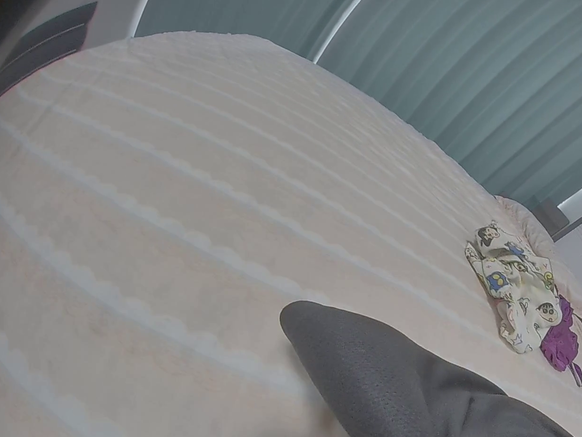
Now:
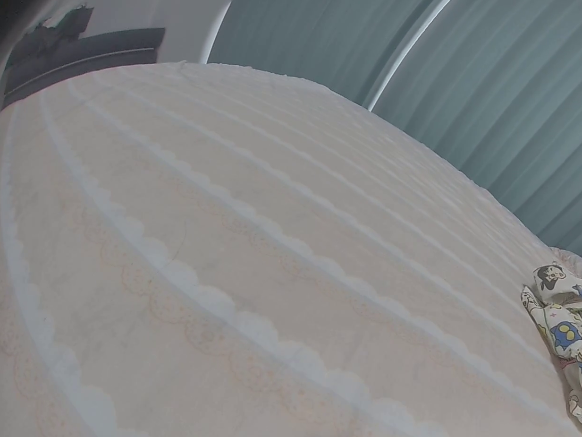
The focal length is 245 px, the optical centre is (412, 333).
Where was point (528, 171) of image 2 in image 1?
[476, 121]
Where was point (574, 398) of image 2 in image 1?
[503, 325]
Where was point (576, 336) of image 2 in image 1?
[504, 282]
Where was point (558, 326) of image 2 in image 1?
[492, 275]
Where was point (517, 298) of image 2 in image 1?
[462, 254]
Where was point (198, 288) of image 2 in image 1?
[275, 279]
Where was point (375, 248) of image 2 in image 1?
[362, 231]
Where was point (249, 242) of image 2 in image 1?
[289, 240]
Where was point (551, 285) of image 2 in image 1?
[488, 242]
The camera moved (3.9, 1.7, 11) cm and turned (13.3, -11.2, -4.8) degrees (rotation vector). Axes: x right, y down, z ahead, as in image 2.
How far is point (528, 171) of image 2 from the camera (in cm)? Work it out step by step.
Match in image 1: (476, 121)
Lens distortion: too large to triangulate
Depth ≈ 114.9 cm
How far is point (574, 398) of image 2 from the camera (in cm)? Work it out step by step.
Match in image 1: (503, 325)
Lens distortion: too large to triangulate
Depth ≈ 24.7 cm
